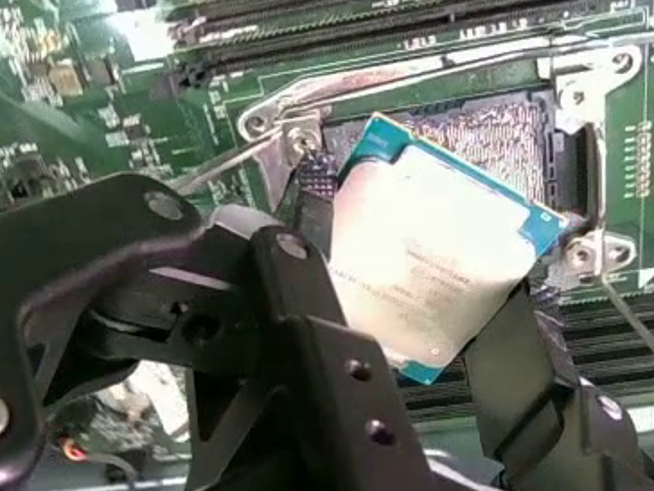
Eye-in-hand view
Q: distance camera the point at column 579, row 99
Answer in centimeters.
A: The camera is 17.7 cm from the point at column 579, row 99.
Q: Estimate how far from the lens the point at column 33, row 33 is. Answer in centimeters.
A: It's about 18.5 cm away.
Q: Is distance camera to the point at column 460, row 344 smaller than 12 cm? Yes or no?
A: no
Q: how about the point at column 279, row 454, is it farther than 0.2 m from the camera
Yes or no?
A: no
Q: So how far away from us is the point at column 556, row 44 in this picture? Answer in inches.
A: The point at column 556, row 44 sits about 6.9 in away.
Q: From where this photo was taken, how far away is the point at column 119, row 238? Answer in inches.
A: Looks like 3.7 in.
